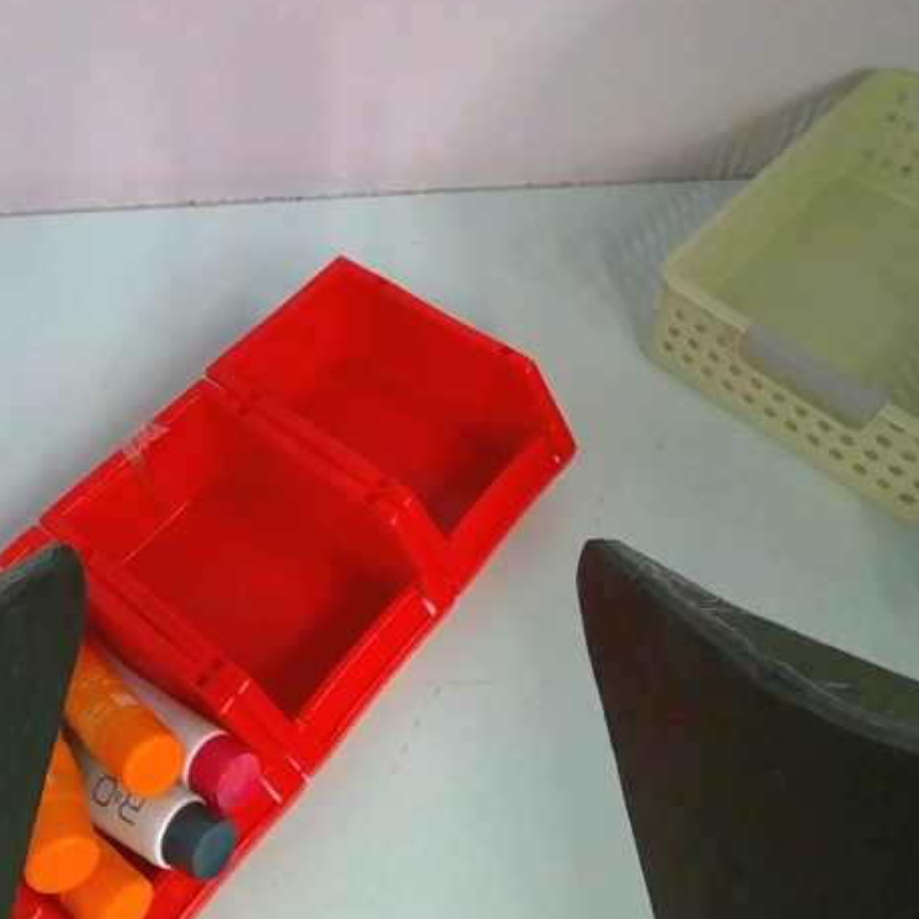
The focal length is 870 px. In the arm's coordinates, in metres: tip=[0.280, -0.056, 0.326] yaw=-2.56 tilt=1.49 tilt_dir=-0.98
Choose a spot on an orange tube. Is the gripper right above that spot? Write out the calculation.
Orange tube: at (127, 739)
Where the gripper would land: (362, 882)
Offset right in the picture: about -0.095 m
Offset up in the picture: about 0.039 m
Picture right, in the arm's axes = (cos(yaw), sin(yaw)) = (cos(-2.56), sin(-2.56)) = (-0.836, -0.549)
Picture up, in the arm's axes = (-sin(yaw), cos(yaw)) = (0.549, -0.836)
Move = offset right * picture right + offset up * picture up = -0.095 * (-0.836, -0.549) + 0.039 * (0.549, -0.836) = (0.101, 0.020) m
Target = tip + move = (0.280, -0.056) + (0.101, 0.020) = (0.381, -0.036) m
Length of the move = sqrt(0.101^2 + 0.020^2) = 0.103 m
Lined up (within 0.02 m)? 0.103 >= 0.02, so no
